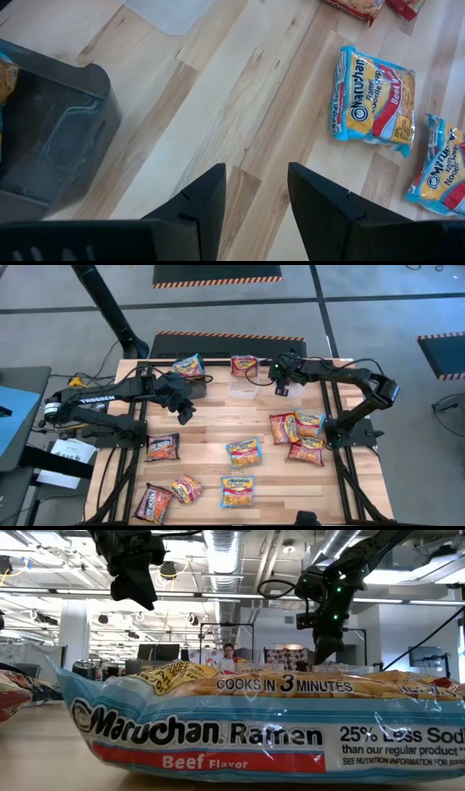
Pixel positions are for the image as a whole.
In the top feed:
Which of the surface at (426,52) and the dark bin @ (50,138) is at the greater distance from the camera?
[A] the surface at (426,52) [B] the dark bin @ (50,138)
[A] the surface at (426,52)
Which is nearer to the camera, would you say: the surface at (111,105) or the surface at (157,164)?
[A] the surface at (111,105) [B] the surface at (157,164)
[A] the surface at (111,105)
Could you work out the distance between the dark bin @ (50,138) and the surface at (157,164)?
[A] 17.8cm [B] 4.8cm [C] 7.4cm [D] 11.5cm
[D] 11.5cm
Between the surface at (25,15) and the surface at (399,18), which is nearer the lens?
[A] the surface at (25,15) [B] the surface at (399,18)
[A] the surface at (25,15)
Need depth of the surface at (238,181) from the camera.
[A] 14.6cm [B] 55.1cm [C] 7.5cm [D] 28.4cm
[D] 28.4cm
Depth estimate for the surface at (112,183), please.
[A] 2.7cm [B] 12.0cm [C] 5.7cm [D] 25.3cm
[D] 25.3cm
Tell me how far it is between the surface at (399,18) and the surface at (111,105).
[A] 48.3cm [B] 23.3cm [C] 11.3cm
[A] 48.3cm
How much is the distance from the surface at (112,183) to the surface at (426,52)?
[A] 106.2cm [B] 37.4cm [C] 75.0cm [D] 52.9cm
[D] 52.9cm
